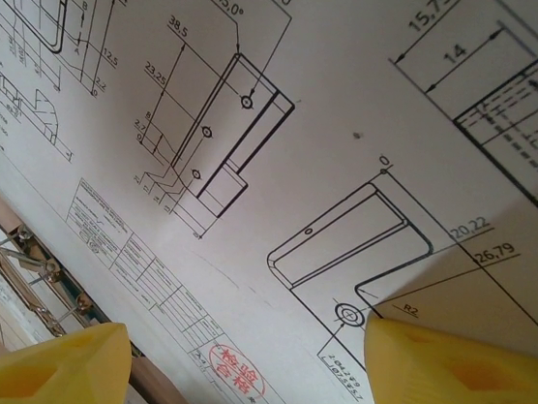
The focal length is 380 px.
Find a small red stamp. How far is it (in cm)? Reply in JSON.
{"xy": [233, 367], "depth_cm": 13.7}
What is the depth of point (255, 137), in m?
0.08
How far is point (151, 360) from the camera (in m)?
0.18
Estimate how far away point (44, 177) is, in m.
0.16
